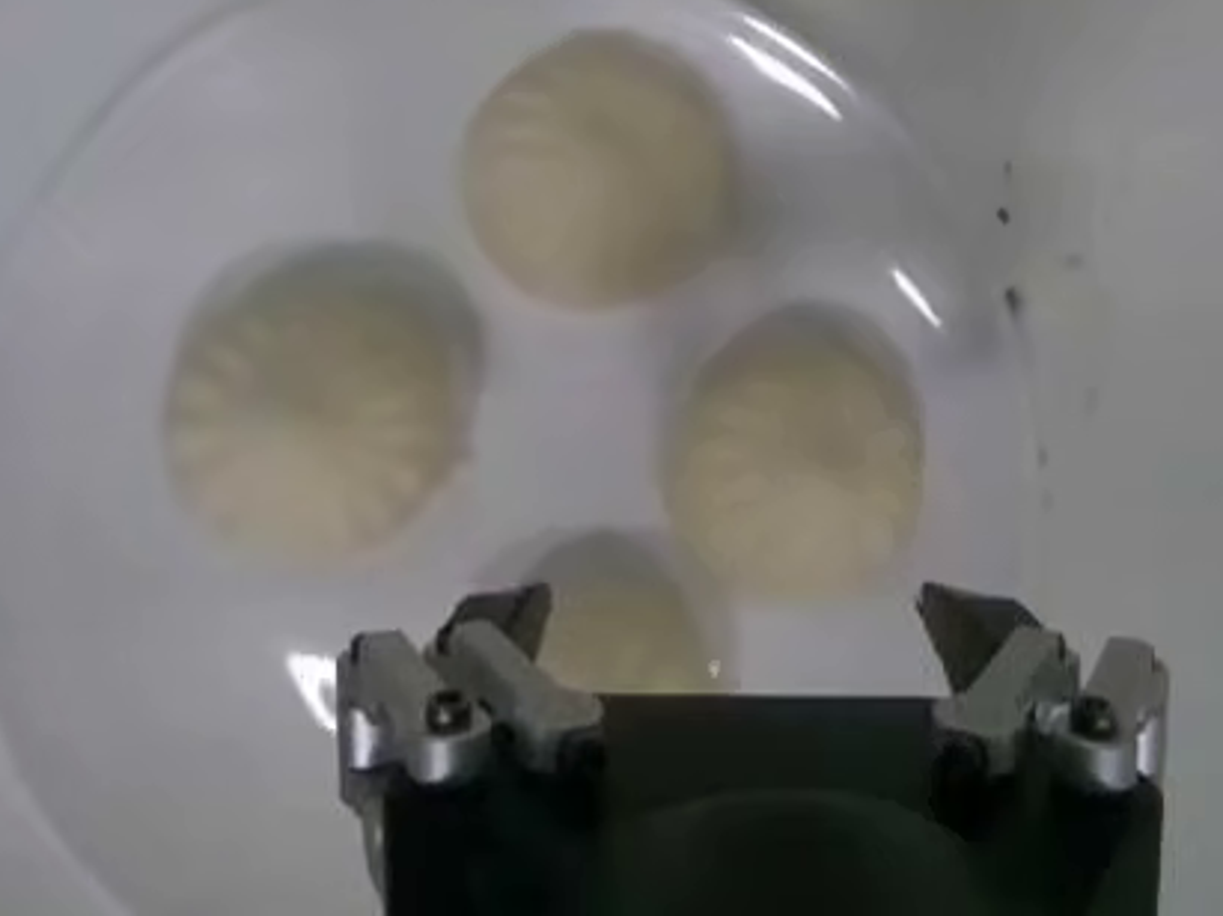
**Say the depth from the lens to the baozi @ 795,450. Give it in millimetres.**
301 mm

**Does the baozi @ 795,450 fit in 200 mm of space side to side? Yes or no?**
yes

